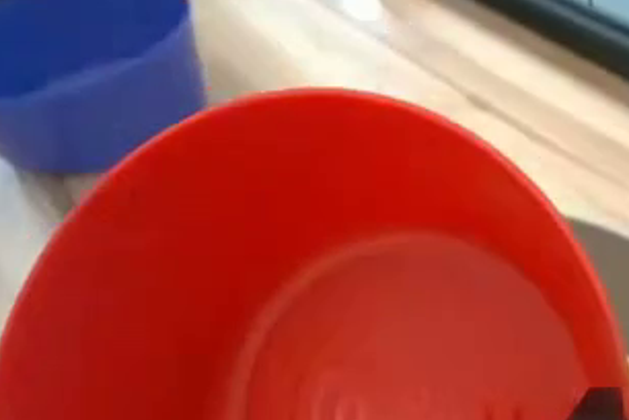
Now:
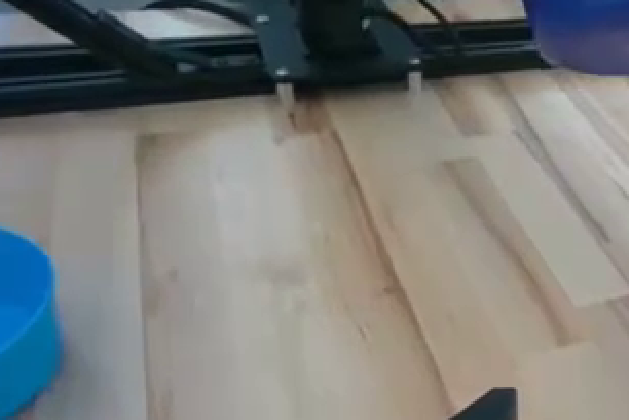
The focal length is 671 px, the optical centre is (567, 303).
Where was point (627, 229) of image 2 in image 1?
hidden
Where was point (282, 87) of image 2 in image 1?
out of view
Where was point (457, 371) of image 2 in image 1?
out of view
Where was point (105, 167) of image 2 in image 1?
out of view
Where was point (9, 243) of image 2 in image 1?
out of view
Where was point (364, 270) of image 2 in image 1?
out of view
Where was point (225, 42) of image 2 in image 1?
out of view
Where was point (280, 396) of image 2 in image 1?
out of view
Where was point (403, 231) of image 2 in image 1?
out of view
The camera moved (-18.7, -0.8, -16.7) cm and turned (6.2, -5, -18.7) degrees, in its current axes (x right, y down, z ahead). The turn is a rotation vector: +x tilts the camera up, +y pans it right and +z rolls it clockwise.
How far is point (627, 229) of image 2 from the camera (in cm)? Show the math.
In image 1: hidden, so can't triangulate
Depth ≈ 48.0 cm
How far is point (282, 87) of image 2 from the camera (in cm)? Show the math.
In image 1: out of view, so can't triangulate
Depth ≈ 53.4 cm
